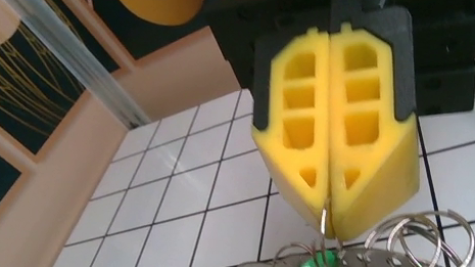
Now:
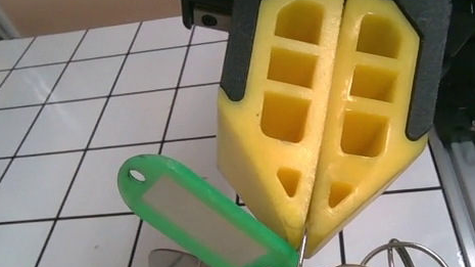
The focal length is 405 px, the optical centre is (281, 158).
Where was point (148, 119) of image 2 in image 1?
[255, 175]
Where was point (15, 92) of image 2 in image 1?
[151, 168]
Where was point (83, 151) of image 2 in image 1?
[204, 213]
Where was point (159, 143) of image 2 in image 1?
[265, 197]
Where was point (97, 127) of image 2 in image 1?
[213, 189]
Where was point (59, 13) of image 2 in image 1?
[177, 96]
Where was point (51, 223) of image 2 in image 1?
out of view
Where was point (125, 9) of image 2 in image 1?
[228, 81]
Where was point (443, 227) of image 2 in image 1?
out of view
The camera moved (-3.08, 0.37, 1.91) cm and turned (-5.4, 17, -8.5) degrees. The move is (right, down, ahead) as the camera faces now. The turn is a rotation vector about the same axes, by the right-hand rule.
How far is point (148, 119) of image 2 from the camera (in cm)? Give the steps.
Match in image 1: (255, 175)
Lens distortion: small
Without the rotation = (255, 175) rotated by (5.4, -17, 8.5) degrees = (129, 123)
Shift in x = 129 - 148 = -19 px
Pixels from centre = 129 - 281 = -152 px
Depth = (focal length * move right - pixels from centre * move ahead) / shift = (405 * (-3.08) - (-152) * 1.91) / (-19) = (-1247.4 - (-290.32)) / (-19) = -957.08 / (-19) = 50.4 cm
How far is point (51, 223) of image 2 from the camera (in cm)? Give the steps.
Match in image 1: out of view, so can't triangulate
Depth: about 42.8 cm
